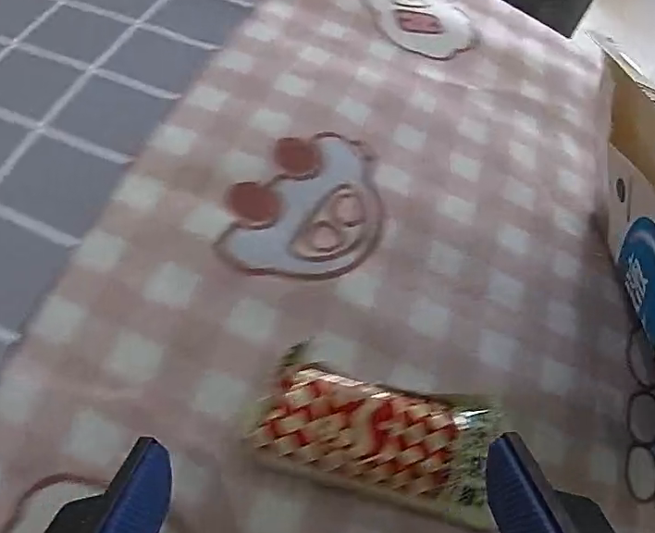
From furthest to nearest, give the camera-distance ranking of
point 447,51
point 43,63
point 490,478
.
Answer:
point 447,51, point 43,63, point 490,478

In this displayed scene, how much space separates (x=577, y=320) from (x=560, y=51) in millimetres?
174

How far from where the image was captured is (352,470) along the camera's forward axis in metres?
0.134

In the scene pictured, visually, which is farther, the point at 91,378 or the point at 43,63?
the point at 43,63

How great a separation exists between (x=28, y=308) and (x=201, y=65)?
0.112m

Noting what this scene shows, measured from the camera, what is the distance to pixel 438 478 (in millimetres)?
137

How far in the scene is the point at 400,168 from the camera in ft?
0.661

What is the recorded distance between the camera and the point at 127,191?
0.165 metres

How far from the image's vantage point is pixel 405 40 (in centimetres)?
24.5

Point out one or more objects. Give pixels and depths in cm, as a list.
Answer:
- pink checked tablecloth (417, 172): 20.3 cm
- snack wrapper (371, 445): 13.6 cm

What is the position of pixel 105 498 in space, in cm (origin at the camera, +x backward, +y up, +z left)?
(-8.8, -4.0, 3.9)

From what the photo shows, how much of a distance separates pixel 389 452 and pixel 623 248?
4.77 inches

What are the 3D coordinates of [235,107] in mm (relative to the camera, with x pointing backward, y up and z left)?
(-194, 56, 32)

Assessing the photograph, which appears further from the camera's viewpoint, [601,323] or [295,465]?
[601,323]

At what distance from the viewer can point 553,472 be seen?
157 mm

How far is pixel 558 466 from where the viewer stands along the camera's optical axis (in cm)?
15.8

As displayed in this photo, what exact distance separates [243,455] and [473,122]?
0.163m

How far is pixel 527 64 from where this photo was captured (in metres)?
0.263
